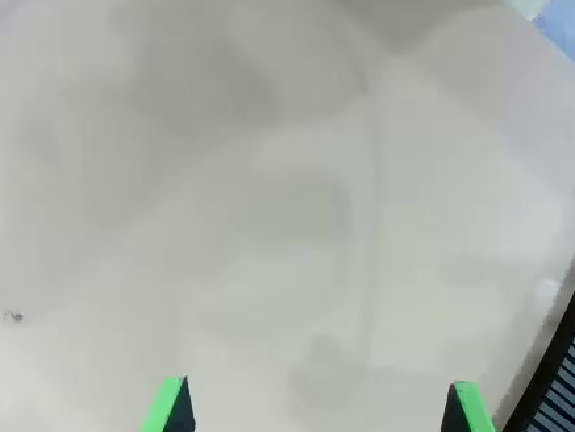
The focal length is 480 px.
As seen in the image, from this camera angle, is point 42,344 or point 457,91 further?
point 457,91

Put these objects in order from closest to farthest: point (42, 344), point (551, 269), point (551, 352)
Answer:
point (42, 344), point (551, 352), point (551, 269)

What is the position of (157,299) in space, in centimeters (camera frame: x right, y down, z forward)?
(-7.4, 4.6, 25.9)

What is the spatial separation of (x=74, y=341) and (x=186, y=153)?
5.09 inches

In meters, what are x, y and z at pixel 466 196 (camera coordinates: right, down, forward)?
(0.116, -0.014, 0.295)

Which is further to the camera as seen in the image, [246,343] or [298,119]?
[298,119]

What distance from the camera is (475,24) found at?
0.33 meters

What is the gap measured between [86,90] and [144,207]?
0.09m

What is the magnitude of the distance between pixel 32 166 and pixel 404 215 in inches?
9.28

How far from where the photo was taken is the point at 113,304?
0.840ft

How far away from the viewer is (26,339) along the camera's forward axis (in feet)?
0.80

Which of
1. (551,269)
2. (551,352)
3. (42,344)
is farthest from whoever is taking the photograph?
(551,269)

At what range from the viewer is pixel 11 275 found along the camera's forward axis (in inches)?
9.94

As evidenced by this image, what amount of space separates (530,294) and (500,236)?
0.04 m

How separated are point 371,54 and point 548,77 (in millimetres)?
151

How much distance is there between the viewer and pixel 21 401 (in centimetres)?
23.6

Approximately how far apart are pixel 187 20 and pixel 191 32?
0.036 ft

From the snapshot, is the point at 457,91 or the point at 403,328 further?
the point at 457,91

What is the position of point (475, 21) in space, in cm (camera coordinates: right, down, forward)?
(14.6, -15.6, 33.4)

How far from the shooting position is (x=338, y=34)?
1.031 ft

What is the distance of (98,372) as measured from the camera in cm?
24.6

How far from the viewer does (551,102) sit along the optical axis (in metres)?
0.33

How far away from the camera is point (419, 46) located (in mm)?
320
